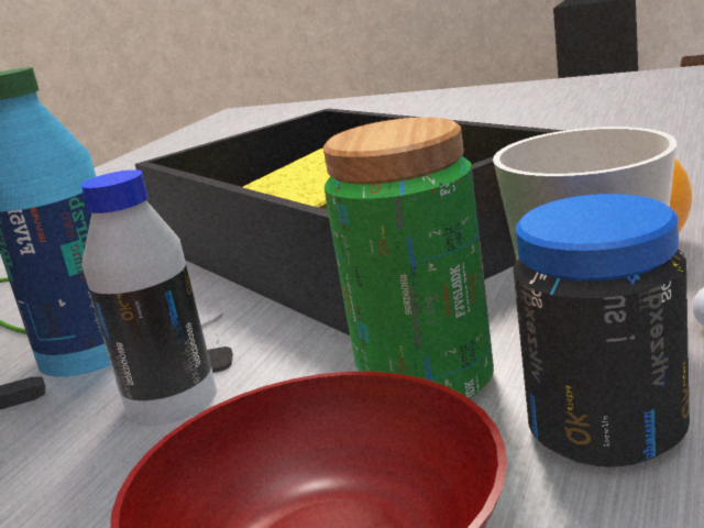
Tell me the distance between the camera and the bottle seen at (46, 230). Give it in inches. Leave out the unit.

18.7

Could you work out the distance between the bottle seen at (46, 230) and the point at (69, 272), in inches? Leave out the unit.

1.1

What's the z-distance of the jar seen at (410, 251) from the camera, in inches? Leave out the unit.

14.5

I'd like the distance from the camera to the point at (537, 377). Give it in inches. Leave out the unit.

13.5

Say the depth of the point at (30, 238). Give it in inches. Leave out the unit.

18.7

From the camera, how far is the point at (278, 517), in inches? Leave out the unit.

13.4

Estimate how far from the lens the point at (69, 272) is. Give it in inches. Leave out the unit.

19.2

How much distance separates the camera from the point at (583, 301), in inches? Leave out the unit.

12.3

